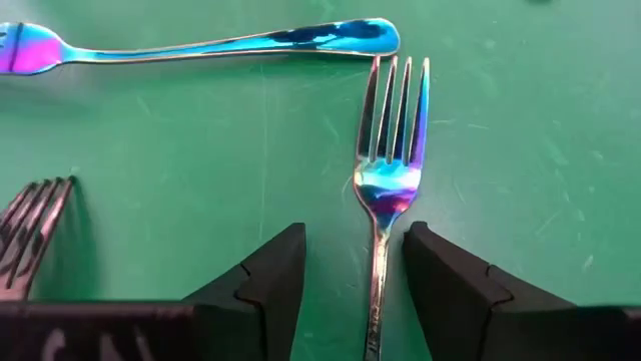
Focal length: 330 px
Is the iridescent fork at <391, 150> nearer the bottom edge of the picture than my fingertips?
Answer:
No.
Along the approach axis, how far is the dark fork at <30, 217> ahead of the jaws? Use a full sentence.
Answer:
Along where the gripper points, the separation between its tips and the dark fork at <30, 217> is 0.8 centimeters.
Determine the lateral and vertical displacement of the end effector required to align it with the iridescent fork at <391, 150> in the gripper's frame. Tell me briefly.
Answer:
Go 1.3 centimeters to the right and 2.5 centimeters up.
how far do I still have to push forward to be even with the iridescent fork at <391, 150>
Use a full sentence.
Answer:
Along the tool axis, the iridescent fork at <391, 150> sits beyond the tool tip by 1.7 centimeters.
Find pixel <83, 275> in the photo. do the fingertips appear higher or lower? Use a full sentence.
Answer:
The fingertips are higher in the photo.
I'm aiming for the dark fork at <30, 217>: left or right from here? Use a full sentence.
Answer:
For alignment with the dark fork at <30, 217>, the direction of travel is left.
